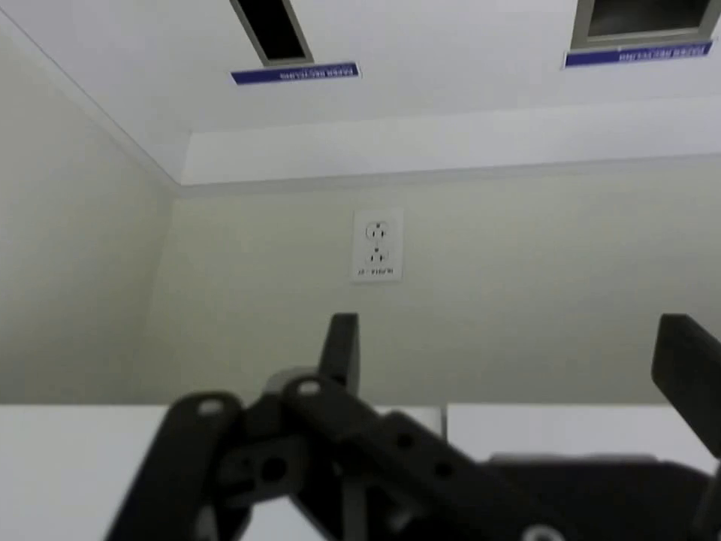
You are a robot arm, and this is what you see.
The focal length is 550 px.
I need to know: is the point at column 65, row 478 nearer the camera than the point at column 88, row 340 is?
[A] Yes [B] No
[A]
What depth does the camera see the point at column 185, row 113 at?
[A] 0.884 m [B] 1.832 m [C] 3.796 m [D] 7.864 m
[A]
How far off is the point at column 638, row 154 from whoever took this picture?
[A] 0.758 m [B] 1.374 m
[A]
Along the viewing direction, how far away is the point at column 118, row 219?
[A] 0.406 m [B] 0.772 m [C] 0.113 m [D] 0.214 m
[B]
